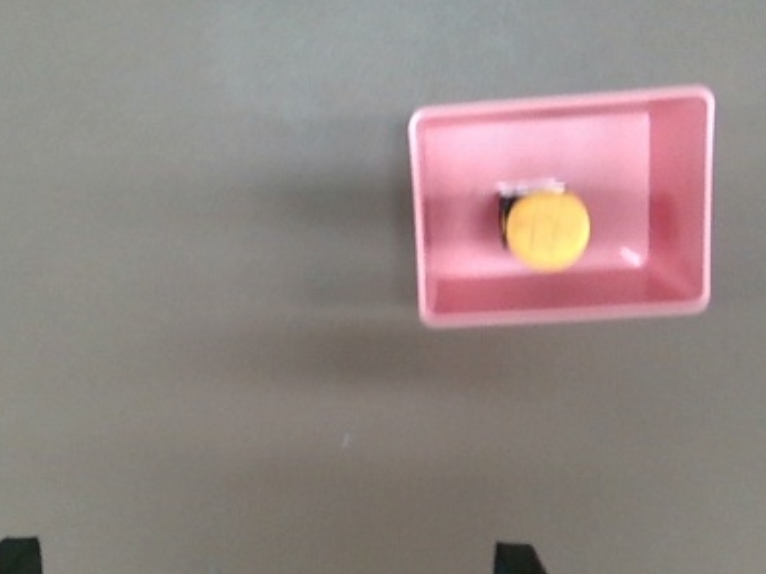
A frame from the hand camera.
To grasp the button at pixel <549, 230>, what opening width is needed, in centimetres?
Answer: roughly 4.0cm
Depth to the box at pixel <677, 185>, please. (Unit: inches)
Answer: roughly 16.0in
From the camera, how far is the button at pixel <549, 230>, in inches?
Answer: roughly 14.4in
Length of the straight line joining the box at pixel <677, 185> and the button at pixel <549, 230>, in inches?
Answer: roughly 3.7in
